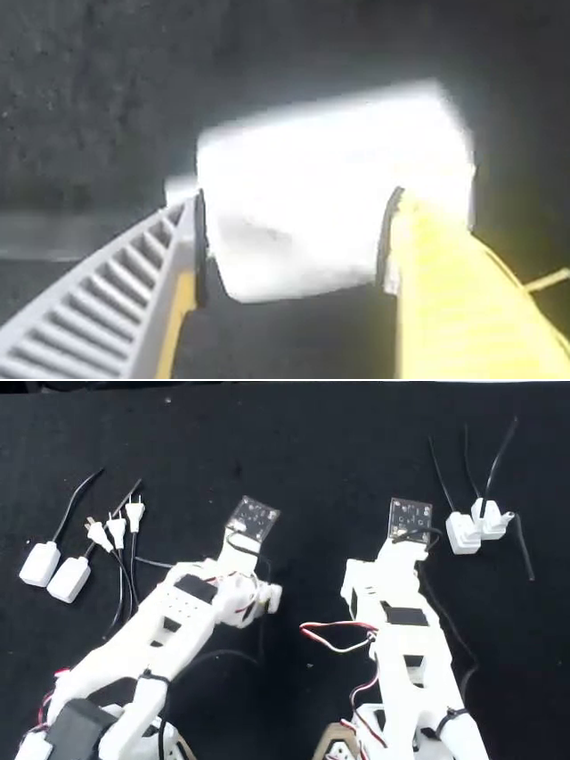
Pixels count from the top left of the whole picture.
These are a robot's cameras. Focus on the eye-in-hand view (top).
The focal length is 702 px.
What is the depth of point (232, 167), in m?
0.139
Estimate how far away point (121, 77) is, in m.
0.152
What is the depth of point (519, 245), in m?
0.151
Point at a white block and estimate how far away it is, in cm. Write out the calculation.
Location: (331, 181)
Edge pixels: (320, 101), (360, 283)
Span in the image = √((360 - 320)² + (283 - 101)²) = 186 px
Physical span ≈ 3.9 cm
Depth = focal length · physical span / span in the image = 702 · 3.9 / 186 = 14.7 cm
